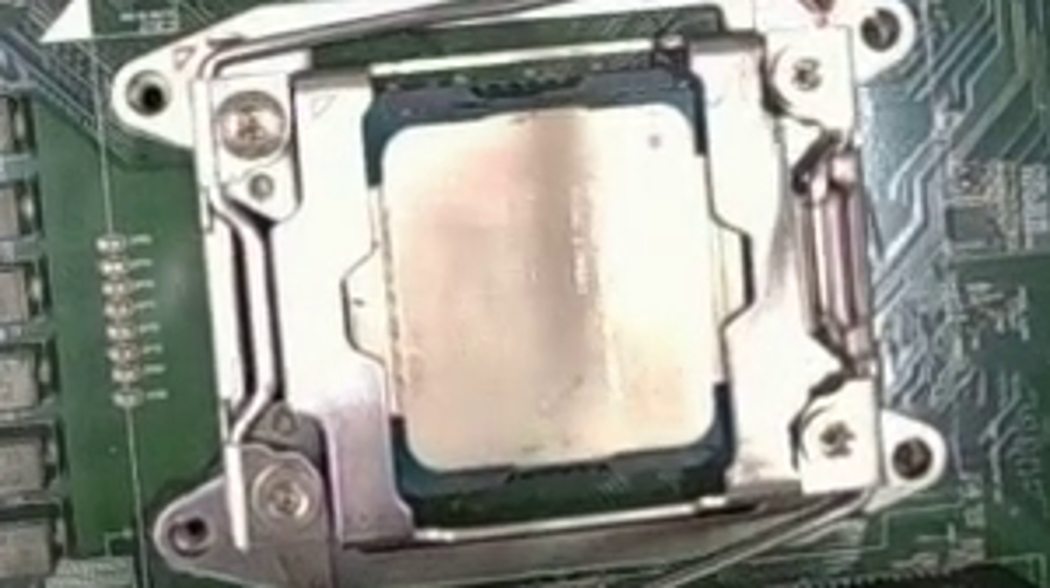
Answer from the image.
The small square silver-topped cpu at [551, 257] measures 0.040 meters across.
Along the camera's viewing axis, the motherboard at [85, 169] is 0.176 meters out.
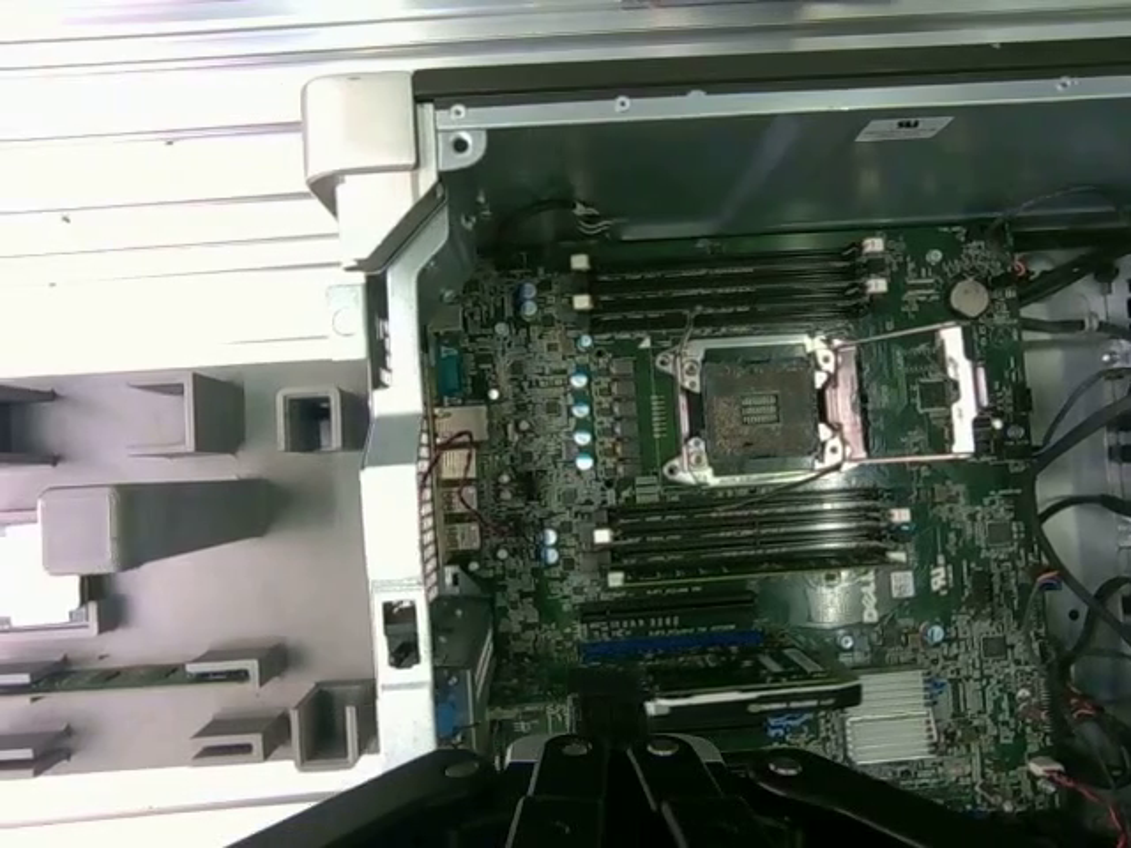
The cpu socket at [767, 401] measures 0.091 meters across.
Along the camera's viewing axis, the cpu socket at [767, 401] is 0.358 meters out.
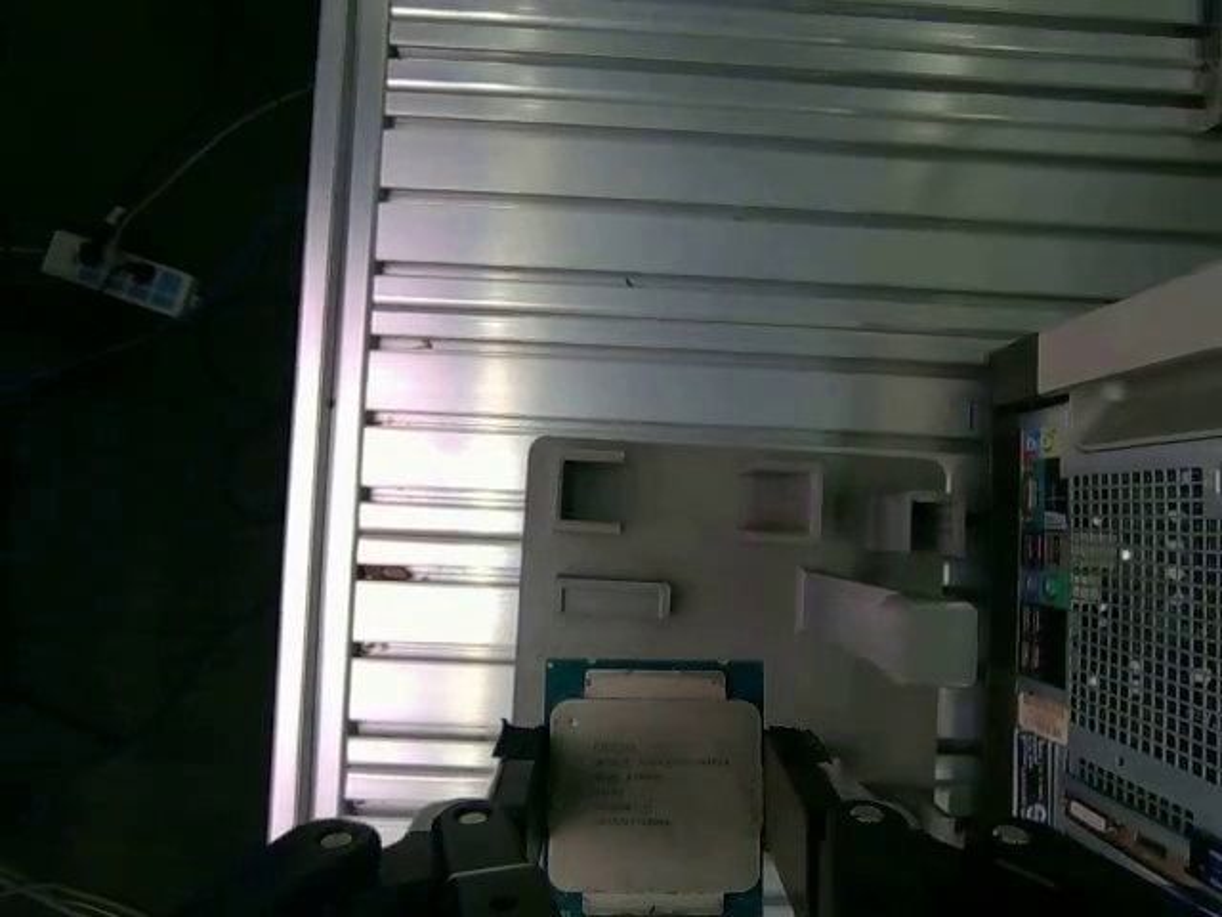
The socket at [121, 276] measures 0.072 meters across.
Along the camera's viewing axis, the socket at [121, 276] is 1.180 meters out.
